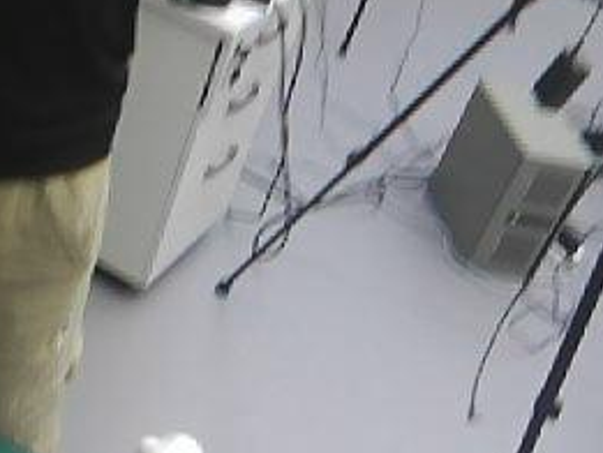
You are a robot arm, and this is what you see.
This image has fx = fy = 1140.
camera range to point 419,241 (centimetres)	264
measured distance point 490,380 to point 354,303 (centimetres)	30
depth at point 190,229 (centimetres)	221
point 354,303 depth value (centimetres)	236
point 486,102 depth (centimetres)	251
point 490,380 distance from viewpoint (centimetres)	231
